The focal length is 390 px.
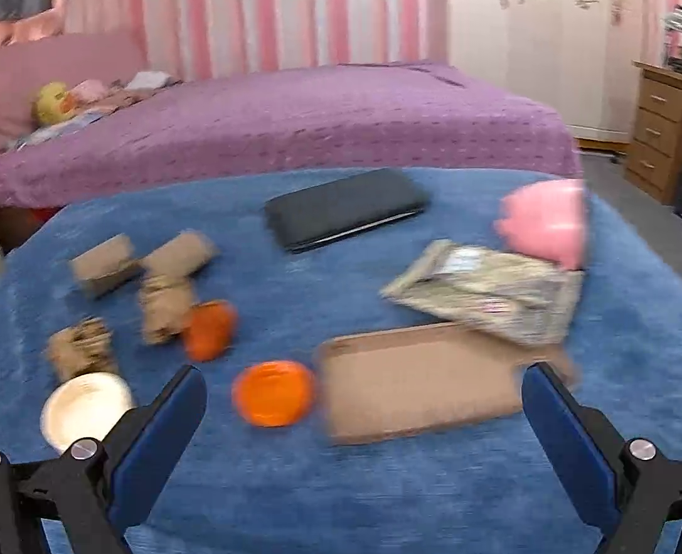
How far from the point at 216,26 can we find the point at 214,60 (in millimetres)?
273

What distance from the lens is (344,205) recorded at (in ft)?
1.206

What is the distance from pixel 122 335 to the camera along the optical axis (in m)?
0.258

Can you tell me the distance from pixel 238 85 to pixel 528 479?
1935 mm

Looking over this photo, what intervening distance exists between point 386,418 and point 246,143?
2.882ft

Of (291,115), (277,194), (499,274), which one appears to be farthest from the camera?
(291,115)

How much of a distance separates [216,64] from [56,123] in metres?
1.497

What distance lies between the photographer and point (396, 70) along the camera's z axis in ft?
5.964

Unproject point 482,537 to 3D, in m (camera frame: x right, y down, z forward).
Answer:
(0.061, 0.117, 0.136)

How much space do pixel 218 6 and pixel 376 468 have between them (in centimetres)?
303.9

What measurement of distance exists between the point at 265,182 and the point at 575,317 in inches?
13.79

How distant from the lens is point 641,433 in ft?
0.519

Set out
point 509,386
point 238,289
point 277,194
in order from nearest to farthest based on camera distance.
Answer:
point 509,386 → point 238,289 → point 277,194

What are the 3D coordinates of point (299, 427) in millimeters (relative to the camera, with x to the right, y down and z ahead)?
(-23, 81, 196)

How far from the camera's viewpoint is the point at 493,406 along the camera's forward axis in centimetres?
19.4

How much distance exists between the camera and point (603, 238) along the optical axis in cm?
31.6

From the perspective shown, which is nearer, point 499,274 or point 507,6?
point 499,274

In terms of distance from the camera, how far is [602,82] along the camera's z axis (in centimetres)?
196.2

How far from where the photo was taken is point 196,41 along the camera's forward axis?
2.363 meters

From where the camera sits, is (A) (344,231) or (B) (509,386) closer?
(B) (509,386)

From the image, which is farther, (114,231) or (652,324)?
(114,231)

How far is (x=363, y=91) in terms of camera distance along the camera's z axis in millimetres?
1190

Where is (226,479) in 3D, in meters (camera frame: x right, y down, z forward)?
(-0.058, 0.102, 0.170)
